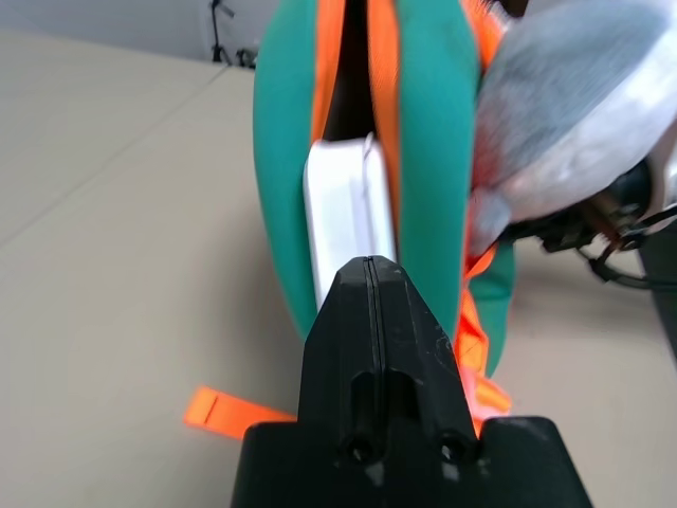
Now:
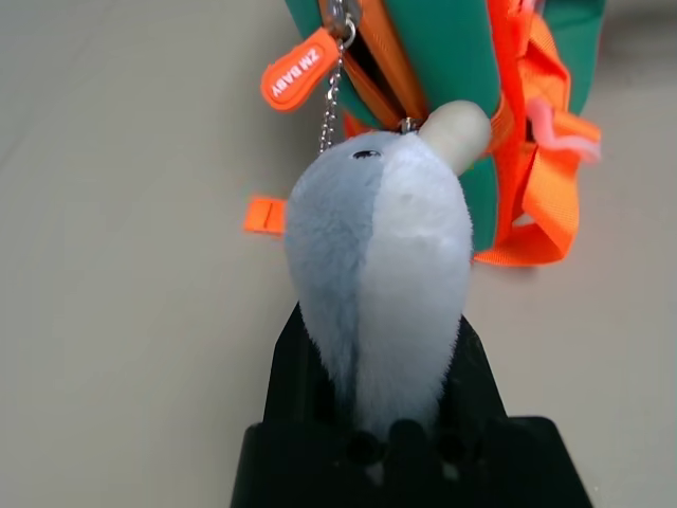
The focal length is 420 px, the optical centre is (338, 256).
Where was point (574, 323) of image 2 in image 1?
out of view
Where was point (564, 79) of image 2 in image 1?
[483, 342]
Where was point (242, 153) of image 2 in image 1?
[198, 338]
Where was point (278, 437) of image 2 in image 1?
on the gripper
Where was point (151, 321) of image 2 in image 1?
out of view
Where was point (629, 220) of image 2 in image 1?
hidden
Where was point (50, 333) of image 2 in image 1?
out of view
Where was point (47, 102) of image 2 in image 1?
out of view
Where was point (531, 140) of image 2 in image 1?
hidden
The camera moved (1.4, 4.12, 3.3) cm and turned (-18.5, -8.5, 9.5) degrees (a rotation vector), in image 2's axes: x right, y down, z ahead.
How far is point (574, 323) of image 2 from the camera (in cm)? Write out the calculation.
Match in image 1: out of view, so can't triangulate
Depth: about 21.0 cm
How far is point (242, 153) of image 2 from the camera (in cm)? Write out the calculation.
Match in image 1: (198, 338)
Lens distortion: small
With the camera's turn undone = (198, 338) rotated by (18.5, 8.5, -9.5) degrees = (270, 217)
Disparity in y = 217 - 153 = 64 px
Pixels from centre = 217 - 256 = -39 px
Depth = (focal length * move down - pixels from centre * move ahead) / disparity = (420 * 4.12 - (-39) * 3.3) / 64 = (1730.4 - (-128.7)) / 64 = 1859.1 / 64 = 29.0 cm
